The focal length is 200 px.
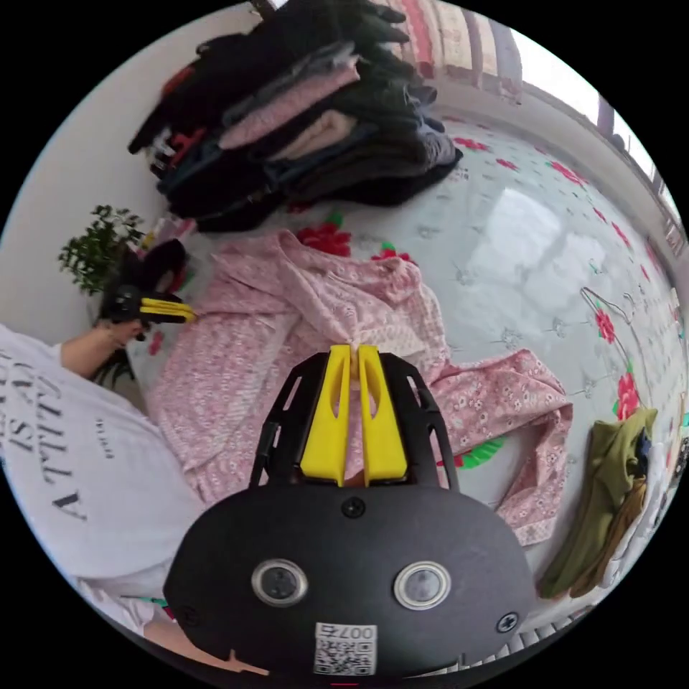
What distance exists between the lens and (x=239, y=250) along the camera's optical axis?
0.370 m

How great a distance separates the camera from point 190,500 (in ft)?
0.865

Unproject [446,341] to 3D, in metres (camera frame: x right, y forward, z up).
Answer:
(0.127, 0.238, 0.011)

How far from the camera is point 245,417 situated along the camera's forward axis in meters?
0.282

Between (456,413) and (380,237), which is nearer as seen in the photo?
(456,413)

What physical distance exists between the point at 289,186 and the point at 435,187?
0.330 meters

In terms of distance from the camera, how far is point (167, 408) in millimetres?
325

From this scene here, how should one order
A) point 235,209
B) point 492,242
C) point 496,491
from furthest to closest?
point 235,209
point 492,242
point 496,491

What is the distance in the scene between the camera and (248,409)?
0.283m

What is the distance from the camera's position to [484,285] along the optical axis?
263 mm

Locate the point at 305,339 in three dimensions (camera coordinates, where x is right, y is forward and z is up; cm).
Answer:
(-6.0, 29.4, 1.7)

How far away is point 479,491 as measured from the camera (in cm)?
18.6

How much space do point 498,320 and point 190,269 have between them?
28.46 inches

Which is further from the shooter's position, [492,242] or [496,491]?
[492,242]

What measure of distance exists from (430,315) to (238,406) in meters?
0.311

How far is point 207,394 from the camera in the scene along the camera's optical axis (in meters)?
0.306

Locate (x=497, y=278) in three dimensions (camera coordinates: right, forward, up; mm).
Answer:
(245, 261, 117)

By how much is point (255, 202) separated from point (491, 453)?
0.669 metres

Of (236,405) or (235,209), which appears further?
(235,209)

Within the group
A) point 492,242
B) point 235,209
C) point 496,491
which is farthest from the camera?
point 235,209

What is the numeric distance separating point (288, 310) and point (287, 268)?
0.249ft

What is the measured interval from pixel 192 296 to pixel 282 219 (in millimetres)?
290

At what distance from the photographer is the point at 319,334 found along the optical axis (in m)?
0.289
